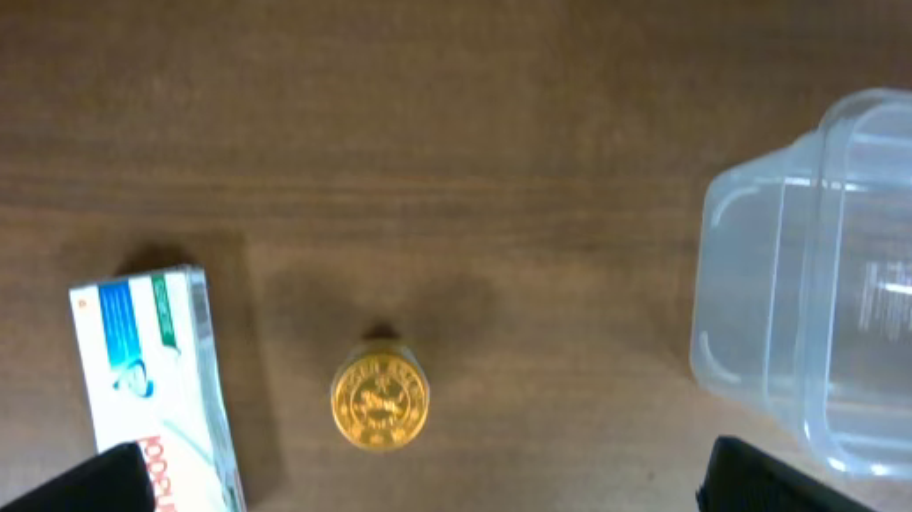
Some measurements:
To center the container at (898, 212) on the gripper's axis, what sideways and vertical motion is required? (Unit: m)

right by 0.247 / down by 0.033

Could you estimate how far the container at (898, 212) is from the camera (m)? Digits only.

0.300

